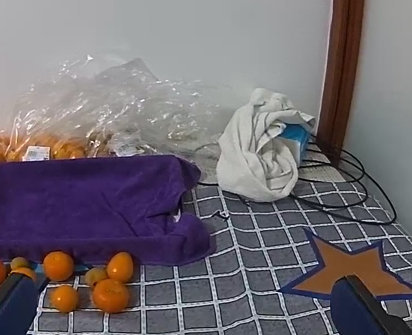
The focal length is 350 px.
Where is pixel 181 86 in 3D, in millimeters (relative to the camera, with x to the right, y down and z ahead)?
(-45, -152, 645)

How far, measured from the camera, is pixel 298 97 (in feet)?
2.556

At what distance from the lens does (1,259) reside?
1.319 ft

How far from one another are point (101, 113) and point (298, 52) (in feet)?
1.463

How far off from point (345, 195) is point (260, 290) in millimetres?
279

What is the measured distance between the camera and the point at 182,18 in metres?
0.647

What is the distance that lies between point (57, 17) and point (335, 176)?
0.628 meters

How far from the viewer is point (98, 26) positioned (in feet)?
2.040

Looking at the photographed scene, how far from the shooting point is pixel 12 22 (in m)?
0.576

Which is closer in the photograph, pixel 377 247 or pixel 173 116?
pixel 377 247

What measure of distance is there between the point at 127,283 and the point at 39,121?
0.411 m

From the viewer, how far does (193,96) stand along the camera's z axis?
0.659 m

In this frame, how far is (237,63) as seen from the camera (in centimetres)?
71.6

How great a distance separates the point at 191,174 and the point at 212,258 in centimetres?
18.3

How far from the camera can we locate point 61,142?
0.643 metres

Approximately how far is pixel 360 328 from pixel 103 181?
537mm

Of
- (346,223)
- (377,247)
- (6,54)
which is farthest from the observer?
(6,54)

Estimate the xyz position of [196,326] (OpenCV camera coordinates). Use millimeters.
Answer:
(-9, 176, 358)

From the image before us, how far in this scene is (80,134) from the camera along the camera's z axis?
659 millimetres

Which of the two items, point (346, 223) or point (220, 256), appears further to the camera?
point (346, 223)

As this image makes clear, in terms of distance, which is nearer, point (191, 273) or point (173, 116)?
point (191, 273)

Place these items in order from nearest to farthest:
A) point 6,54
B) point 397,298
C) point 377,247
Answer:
point 397,298 < point 377,247 < point 6,54

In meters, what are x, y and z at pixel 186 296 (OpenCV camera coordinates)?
(-0.022, 0.154, 0.393)
